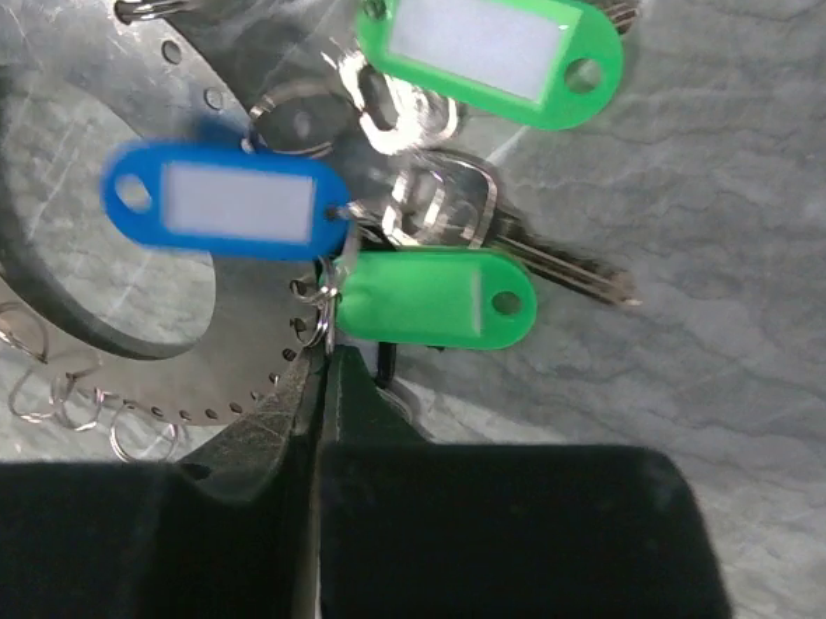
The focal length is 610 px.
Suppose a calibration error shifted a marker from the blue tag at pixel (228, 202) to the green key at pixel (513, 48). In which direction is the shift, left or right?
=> Right.
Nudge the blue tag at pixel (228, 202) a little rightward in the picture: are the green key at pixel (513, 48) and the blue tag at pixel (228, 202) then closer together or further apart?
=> Closer together.
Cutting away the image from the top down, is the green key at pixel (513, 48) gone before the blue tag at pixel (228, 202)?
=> Yes.
